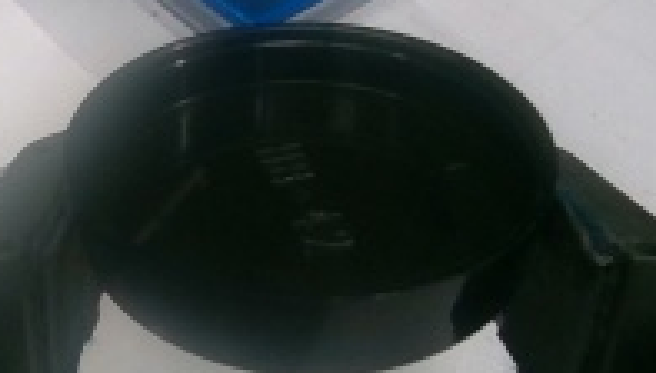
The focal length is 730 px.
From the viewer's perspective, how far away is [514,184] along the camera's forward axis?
10.0cm

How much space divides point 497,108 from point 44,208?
0.07 m

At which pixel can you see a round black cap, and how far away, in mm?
(308, 204), 109 mm

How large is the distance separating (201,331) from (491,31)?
24.6cm

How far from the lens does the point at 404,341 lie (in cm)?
8.0

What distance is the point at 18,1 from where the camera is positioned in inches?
9.54

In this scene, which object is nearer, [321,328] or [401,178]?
[321,328]

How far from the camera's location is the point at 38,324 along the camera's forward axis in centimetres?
7.1

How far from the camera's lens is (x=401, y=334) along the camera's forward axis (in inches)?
3.12

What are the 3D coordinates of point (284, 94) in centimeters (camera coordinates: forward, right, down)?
(13.0, -0.8, -1.6)

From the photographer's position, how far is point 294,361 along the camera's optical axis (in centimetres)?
7.9

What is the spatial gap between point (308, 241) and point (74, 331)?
0.03m

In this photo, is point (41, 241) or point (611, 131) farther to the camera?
point (611, 131)

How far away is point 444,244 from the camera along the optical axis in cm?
10.0

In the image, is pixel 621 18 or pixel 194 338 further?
pixel 621 18

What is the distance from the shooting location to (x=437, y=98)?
12.3cm

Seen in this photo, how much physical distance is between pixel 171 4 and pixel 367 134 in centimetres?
15.2

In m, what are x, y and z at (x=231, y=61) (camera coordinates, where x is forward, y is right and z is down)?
(0.125, -0.017, -0.022)
